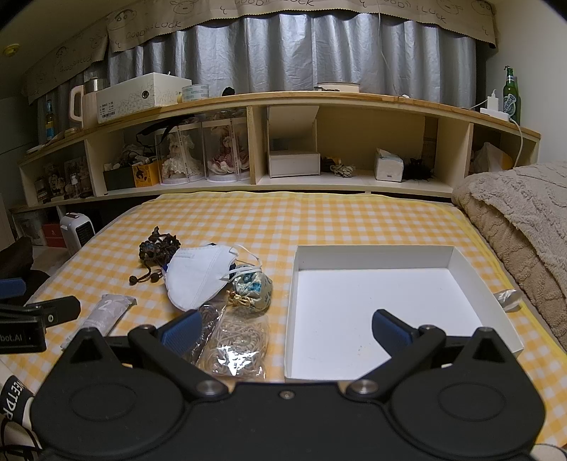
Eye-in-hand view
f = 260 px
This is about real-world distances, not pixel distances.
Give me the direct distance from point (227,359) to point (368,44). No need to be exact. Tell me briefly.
roughly 1.13 metres

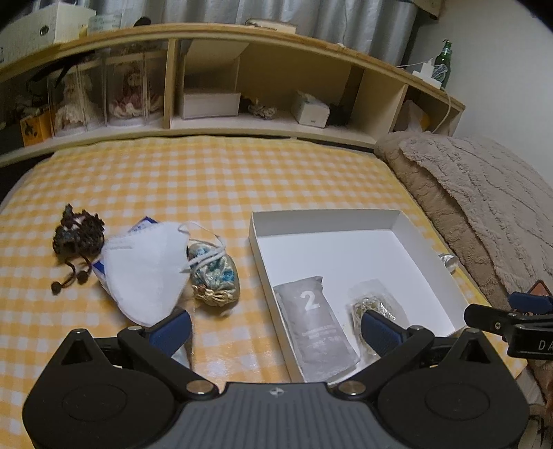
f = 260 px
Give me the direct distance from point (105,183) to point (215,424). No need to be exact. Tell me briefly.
roughly 0.53 metres

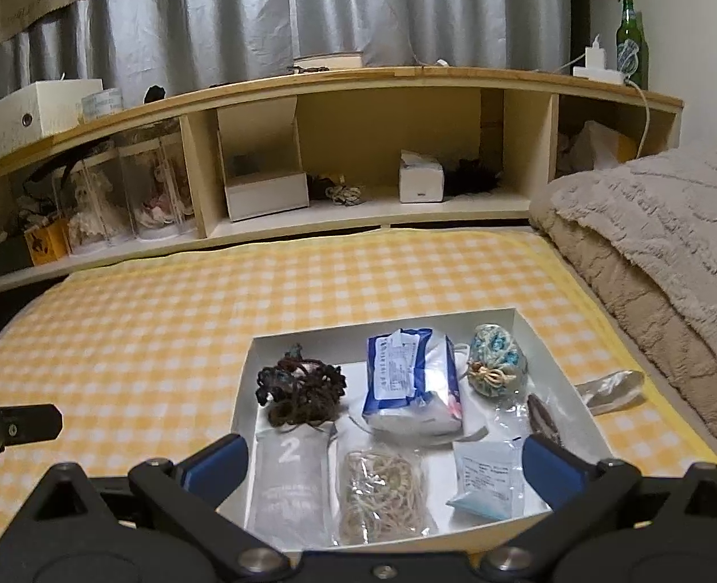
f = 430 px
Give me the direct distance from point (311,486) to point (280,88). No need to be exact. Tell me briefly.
roughly 0.63 metres

